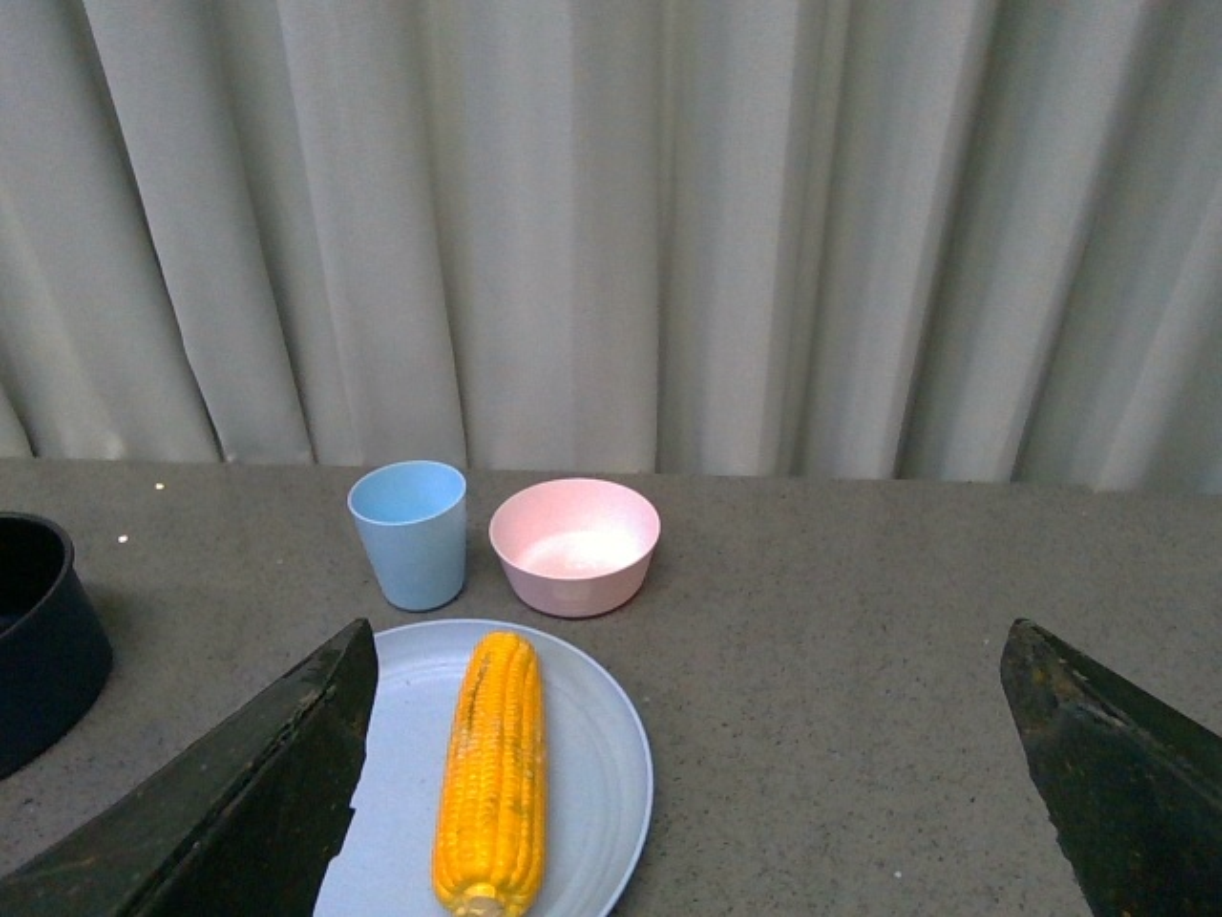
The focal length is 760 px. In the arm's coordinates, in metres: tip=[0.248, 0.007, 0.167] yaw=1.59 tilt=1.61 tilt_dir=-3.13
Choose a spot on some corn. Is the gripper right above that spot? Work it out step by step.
Corn: pixel (493, 788)
Going straight down, the gripper lands: below the picture
Error right in the picture ≈ -0.069 m
Error up in the picture ≈ 0.160 m
Picture right, in the arm's axes = (cos(yaw), sin(yaw)) = (cos(1.59), sin(1.59)) = (-0.019, 1.000)
Picture up, in the arm's axes = (-sin(yaw), cos(yaw)) = (-1.000, -0.019)
Move = error right · picture right + error up · picture up = -0.069 · (-0.019, 1.000) + 0.160 · (-1.000, -0.019) = (-0.159, -0.072) m
Goal = tip + move = (0.248, 0.007) + (-0.159, -0.072) = (0.089, -0.065) m
Length of the move = √((-0.159)² + (-0.072)²) = 0.175 m
Lined up (within 0.02 m)? 0.175 ≥ 0.02, so no
